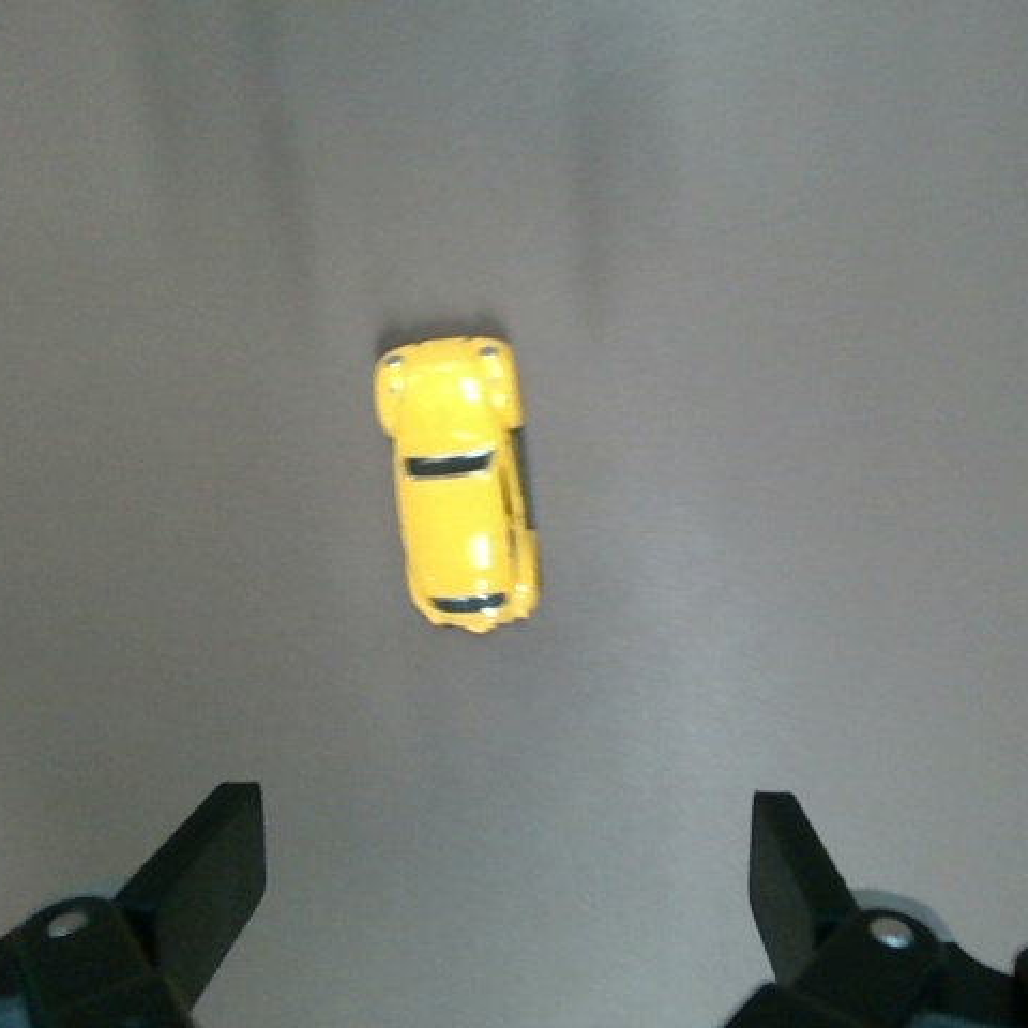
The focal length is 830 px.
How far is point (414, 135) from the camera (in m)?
0.27
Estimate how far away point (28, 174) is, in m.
0.27
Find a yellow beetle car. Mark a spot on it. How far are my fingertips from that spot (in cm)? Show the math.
Where the fingertips would meet: at (509, 837), depth ≈ 16.4 cm
Yellow beetle car: at (448, 395), depth ≈ 27.3 cm
Ahead = object depth - fingertip depth = 27.3 - 16.4 = 10.9 cm
Right of the fingertips ≈ -2.7 cm
Down from the fingertips ≈ -10.4 cm
Straight-line distance = √(ahead² + right² + down²) = √(10.9² + (-2.7)² + (-10.4)²) = 15.3 cm
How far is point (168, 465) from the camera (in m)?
0.30
